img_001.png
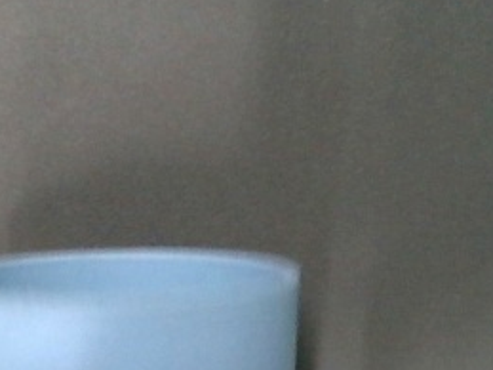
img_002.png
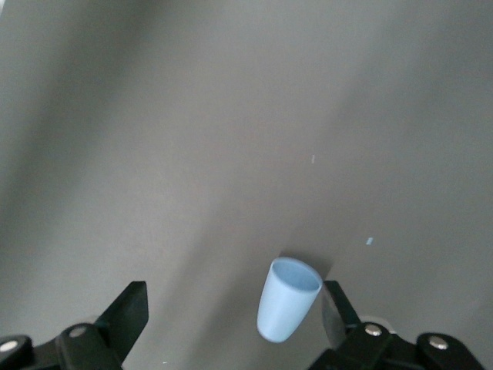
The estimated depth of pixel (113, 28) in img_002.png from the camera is 16.5 inches.
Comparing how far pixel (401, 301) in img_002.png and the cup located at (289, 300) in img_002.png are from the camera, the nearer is the cup located at (289, 300) in img_002.png.
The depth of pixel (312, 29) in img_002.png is 15.9 inches.
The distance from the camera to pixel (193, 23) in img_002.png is 16.2 inches.
